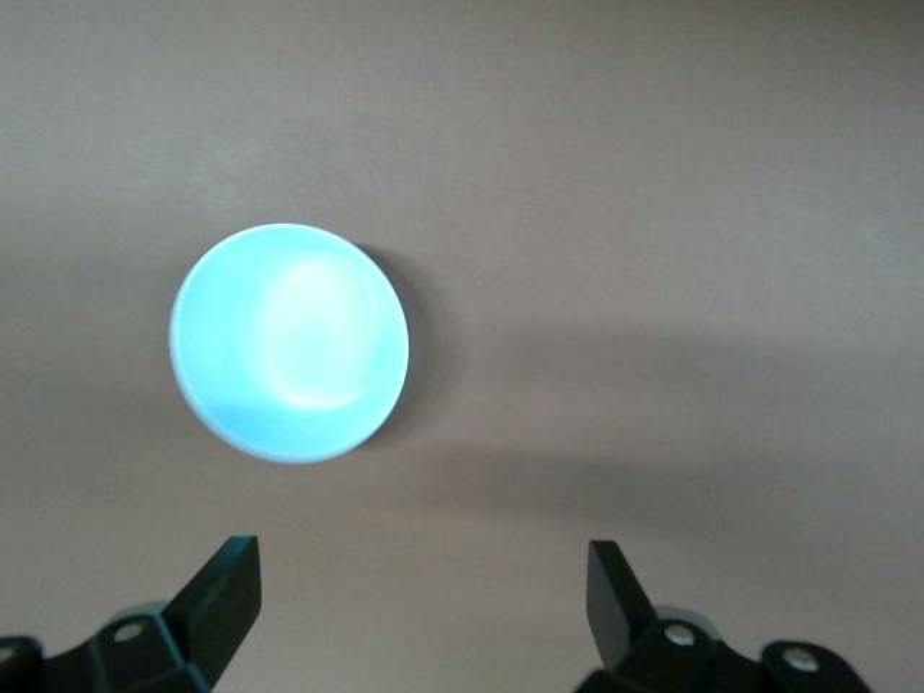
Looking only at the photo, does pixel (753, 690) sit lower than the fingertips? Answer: Yes.
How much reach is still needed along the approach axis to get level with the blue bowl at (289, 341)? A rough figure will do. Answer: It's 162mm.
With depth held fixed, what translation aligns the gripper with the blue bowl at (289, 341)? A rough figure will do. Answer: Just 88mm to the left and 46mm up.
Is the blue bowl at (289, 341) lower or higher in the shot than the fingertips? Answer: In the shot, the blue bowl at (289, 341) appears higher than the fingertips.
